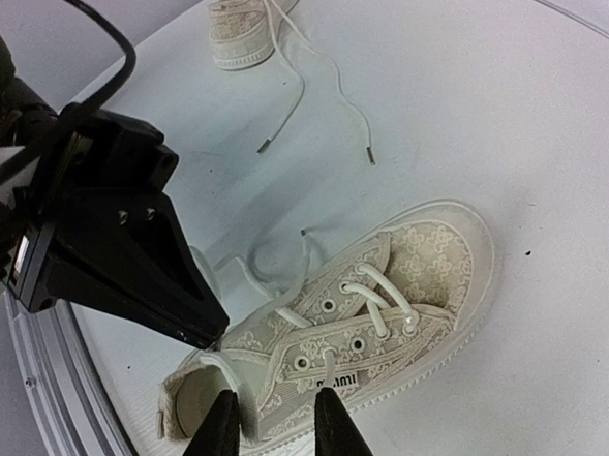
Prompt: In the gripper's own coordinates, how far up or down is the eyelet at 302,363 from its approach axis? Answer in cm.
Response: 6.4 centimetres down

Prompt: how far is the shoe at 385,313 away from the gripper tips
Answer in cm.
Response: 11.3 centimetres

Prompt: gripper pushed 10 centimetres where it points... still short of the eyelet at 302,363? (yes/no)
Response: no

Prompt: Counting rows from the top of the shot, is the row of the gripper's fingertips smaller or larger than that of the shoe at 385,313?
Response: larger

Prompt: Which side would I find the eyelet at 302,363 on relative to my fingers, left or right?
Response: right

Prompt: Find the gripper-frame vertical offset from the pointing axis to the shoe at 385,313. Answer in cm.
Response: 4.3 centimetres down

